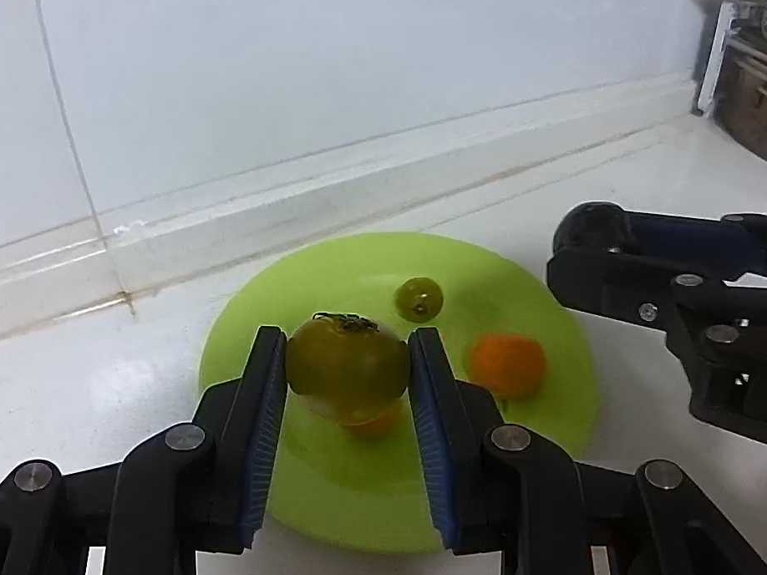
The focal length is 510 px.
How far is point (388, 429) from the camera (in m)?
0.247
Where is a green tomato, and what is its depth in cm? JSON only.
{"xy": [349, 372], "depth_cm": 10.6}
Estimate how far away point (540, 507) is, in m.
0.060
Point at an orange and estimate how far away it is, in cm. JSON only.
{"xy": [508, 365], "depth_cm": 24.4}
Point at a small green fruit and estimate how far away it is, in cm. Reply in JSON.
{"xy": [418, 298], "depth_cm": 29.8}
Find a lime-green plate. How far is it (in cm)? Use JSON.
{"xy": [337, 514], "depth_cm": 20.2}
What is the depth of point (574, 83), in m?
0.463
